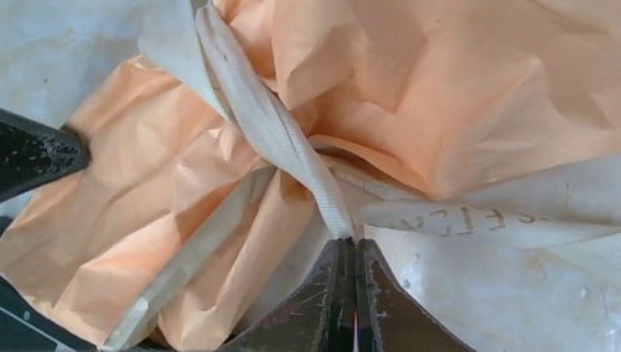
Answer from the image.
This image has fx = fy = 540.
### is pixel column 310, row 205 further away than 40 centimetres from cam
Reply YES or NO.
NO

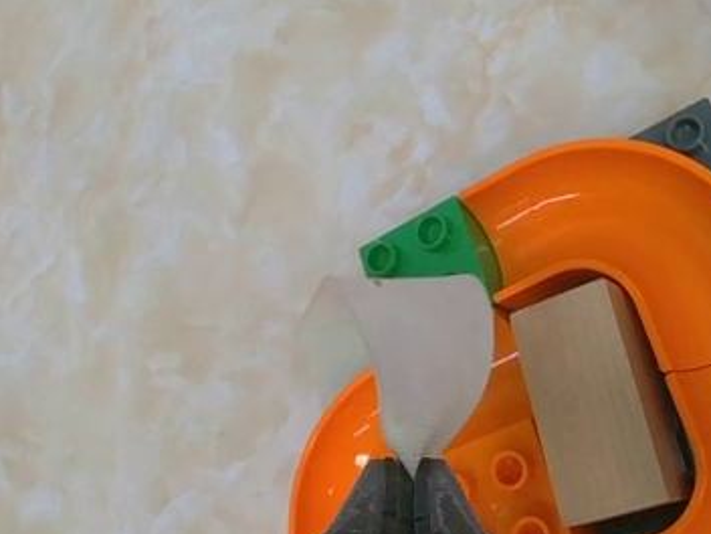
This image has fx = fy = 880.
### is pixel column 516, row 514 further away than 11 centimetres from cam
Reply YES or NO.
YES

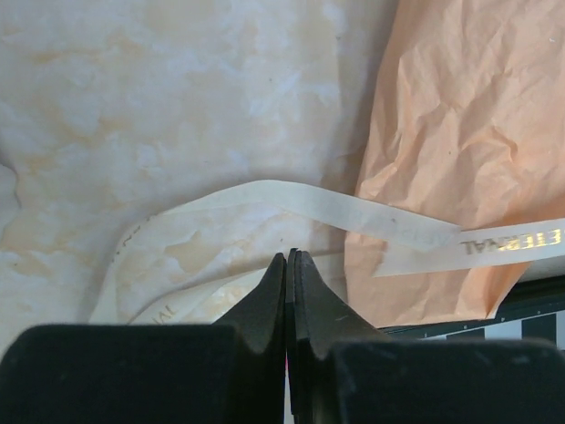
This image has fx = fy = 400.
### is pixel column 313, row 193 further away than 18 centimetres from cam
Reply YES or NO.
YES

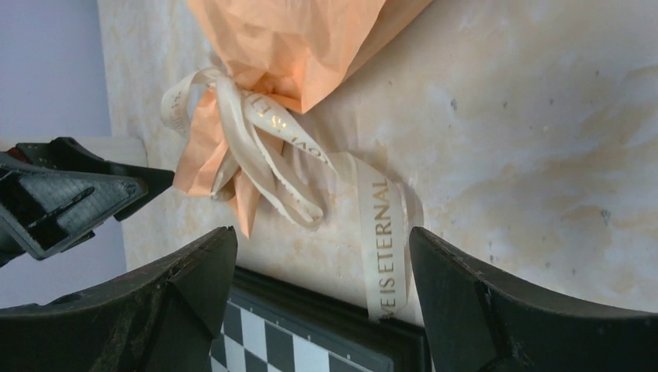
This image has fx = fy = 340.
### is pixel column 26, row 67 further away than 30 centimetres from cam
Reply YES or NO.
YES

